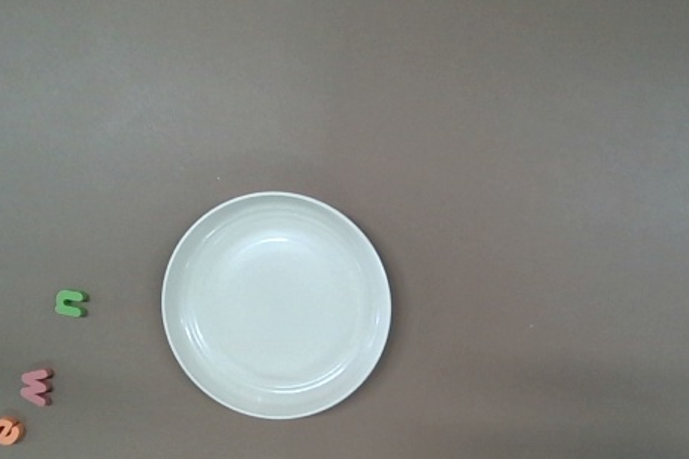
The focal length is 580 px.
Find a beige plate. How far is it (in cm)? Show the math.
Position in the image: (276, 305)
Endpoints: (162, 306), (391, 306)
Span in pixels = 391 - 162 = 229 px
Real span ≈ 19.9 cm
Distance = focal length · real span / span in pixels = 580 · 19.9 / 229 = 50.4 cm
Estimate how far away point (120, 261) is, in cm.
51.7
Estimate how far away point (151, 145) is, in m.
0.50
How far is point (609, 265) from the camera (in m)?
0.50
